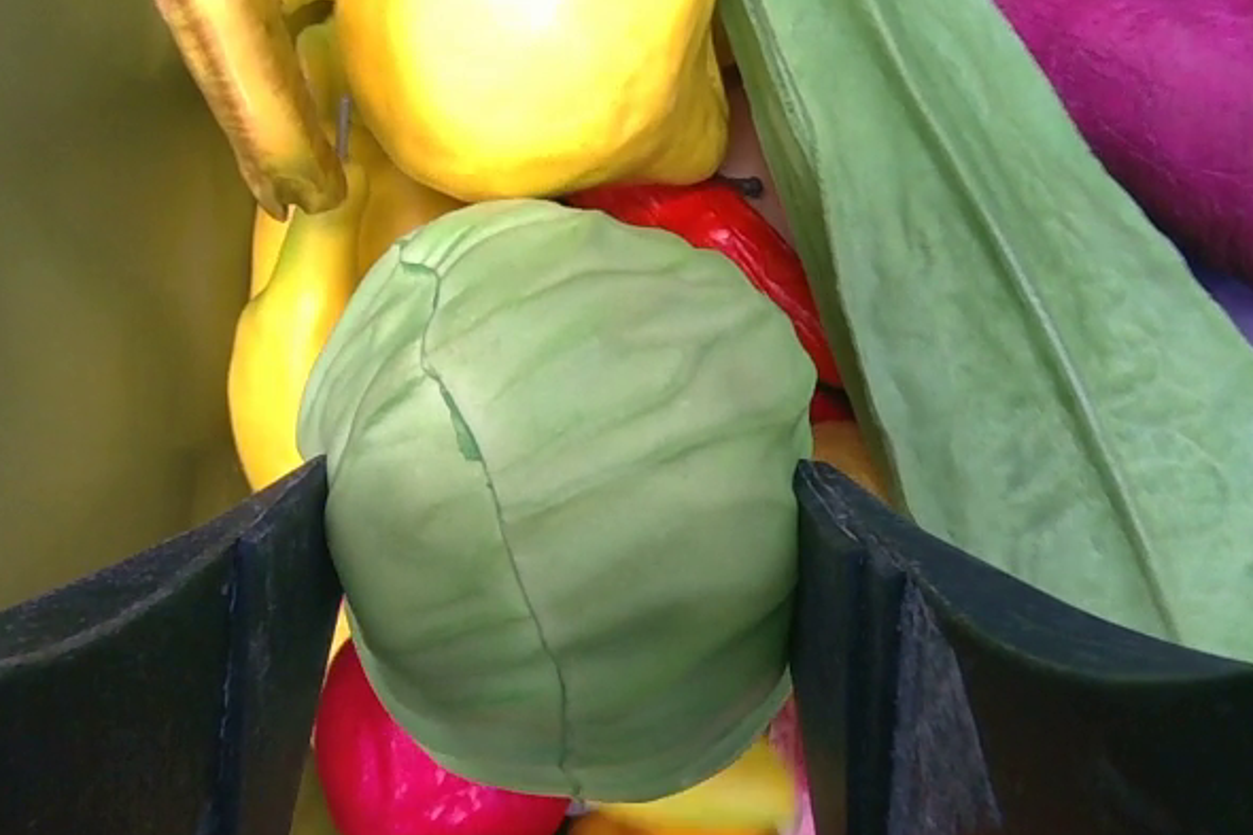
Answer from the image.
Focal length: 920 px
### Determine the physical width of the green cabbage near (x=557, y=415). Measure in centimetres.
It's about 6.4 cm across.

